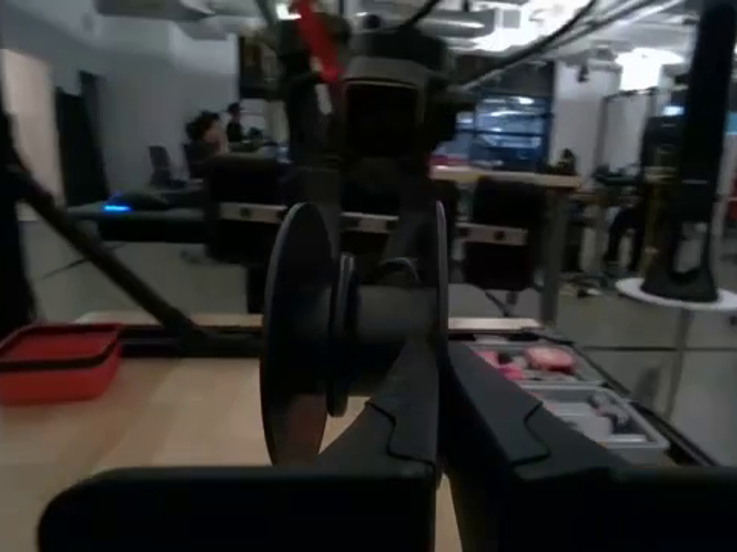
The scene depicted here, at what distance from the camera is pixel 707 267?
1568 mm

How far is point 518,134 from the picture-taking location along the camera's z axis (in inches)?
190.35

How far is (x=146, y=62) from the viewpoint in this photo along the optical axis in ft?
16.233

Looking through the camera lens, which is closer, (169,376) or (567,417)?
(567,417)

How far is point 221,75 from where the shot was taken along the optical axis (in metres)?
5.084

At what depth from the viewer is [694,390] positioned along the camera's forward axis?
92.42 inches

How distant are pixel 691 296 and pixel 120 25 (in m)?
5.326

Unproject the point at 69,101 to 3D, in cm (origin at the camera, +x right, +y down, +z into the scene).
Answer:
(-284.9, -166.6, 488.1)

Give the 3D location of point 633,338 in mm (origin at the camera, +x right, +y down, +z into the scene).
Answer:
(1618, 380, 2964)

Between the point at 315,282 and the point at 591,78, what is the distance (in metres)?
5.370

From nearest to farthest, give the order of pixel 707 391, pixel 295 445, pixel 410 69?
pixel 295 445
pixel 410 69
pixel 707 391

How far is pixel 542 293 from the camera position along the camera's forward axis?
271.7cm

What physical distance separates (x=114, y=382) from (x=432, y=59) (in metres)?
0.489

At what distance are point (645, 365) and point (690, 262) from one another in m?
1.203

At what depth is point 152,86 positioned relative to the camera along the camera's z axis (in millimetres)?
4991

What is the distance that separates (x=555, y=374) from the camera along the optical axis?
1.932ft

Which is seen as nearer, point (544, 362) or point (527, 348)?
point (544, 362)
